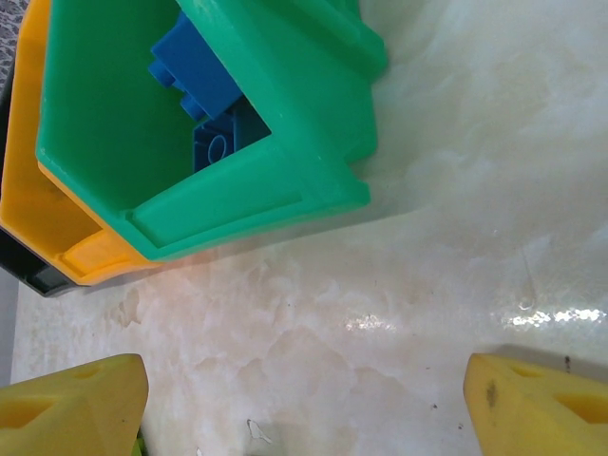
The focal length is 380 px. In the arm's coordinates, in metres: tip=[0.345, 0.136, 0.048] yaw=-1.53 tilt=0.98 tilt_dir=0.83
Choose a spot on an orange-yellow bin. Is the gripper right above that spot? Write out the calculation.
Orange-yellow bin: pixel (39, 214)
Spot straight below the gripper: (392, 356)
Error right in the picture ≈ -0.222 m
Error up in the picture ≈ 0.073 m
Picture right, in the arm's axes = (cos(yaw), sin(yaw)) = (cos(-1.53), sin(-1.53)) = (0.041, -0.999)
Picture up, in the arm's axes = (-sin(yaw), cos(yaw)) = (0.999, 0.041)
Move = error right × picture right + error up × picture up = -0.222 × (0.041, -0.999) + 0.073 × (0.999, 0.041) = (0.064, 0.225) m
Target = tip + move = (0.345, 0.136) + (0.064, 0.225) = (0.409, 0.361) m
Distance to move = √(0.064² + 0.225²) = 0.234 m
Lined up (within 0.02 m)? 0.234 ≥ 0.02, so no
